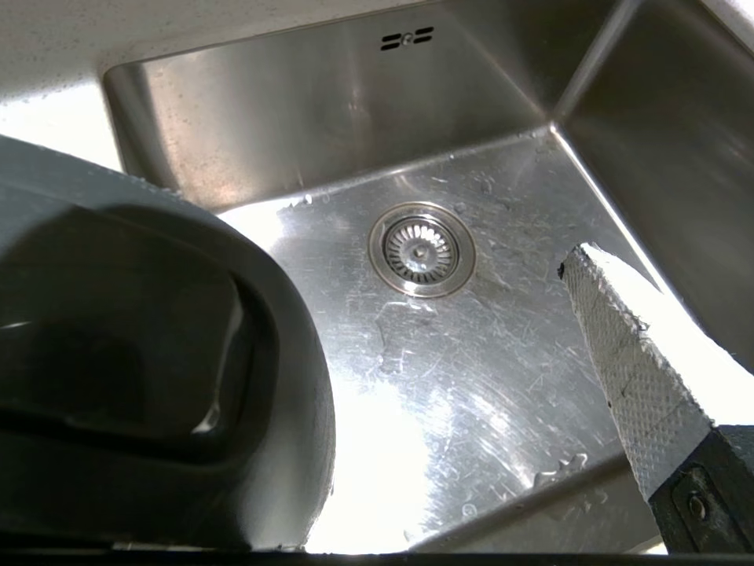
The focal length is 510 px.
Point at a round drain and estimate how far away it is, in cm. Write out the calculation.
Location: (422, 258)
Opposite edges: (369, 249), (473, 249)
Apparent size = 473 - 369 = 104 px
Physical size: about 11.6 cm
Depth = focal length * physical size / apparent size = 510 * 11.6 / 104 = 56.9 cm
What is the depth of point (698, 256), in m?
0.508
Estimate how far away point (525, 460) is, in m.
0.490
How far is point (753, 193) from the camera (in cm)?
44.0
